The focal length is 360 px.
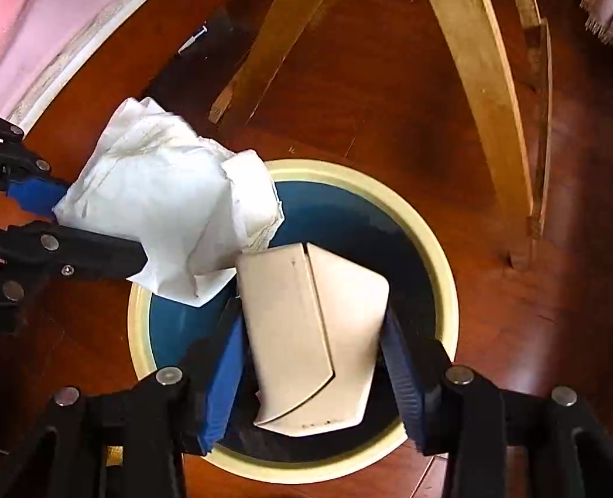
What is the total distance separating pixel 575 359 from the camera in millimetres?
432

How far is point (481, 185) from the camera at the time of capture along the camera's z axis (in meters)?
0.527

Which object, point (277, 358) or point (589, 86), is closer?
point (277, 358)

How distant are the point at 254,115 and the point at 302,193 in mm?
372

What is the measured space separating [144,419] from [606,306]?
0.658m

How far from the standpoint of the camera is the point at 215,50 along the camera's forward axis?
25.29 inches

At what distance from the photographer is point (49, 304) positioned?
53.5cm

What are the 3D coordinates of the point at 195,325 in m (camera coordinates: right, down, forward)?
(-0.110, 0.078, 0.342)

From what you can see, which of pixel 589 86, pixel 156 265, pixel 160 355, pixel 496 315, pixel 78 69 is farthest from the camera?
pixel 589 86

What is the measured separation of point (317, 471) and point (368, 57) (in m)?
0.667

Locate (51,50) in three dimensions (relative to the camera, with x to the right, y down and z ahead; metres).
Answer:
(-0.278, -0.202, 0.270)

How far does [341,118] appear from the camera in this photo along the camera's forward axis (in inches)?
22.85

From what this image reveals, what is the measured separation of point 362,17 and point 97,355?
32.78 inches

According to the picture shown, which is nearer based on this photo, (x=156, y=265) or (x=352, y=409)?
(x=352, y=409)

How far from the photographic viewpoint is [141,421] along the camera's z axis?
68mm

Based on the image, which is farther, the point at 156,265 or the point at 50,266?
the point at 156,265

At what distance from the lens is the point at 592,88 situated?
0.556m

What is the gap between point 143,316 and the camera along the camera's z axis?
0.883 feet

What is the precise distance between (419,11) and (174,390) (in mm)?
852

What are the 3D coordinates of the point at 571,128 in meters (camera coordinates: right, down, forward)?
(0.517, -0.219, 0.533)

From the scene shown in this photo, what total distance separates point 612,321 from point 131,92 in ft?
2.749

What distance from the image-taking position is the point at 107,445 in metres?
0.071

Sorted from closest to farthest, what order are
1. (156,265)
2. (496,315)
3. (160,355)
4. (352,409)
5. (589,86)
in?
(352,409) < (156,265) < (160,355) < (496,315) < (589,86)
